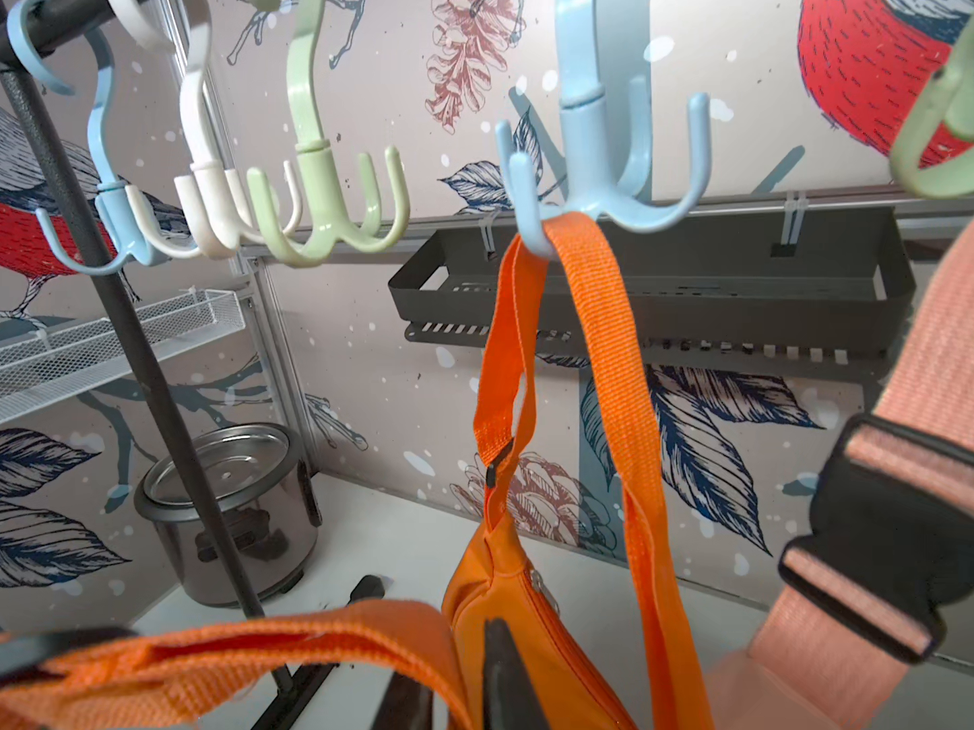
A horizontal scan of the image sees the pale green hook at [334, 227] before the blue hook at [109, 201]. At which edge, right or left, does the scan finish? Left
Which way should I slide the picture under the crop box to centre the pale green hook at [334, 227], left or right? Right
Going by the picture, should the blue hook at [109, 201] be shifted right or left to make it less off-centre? Right
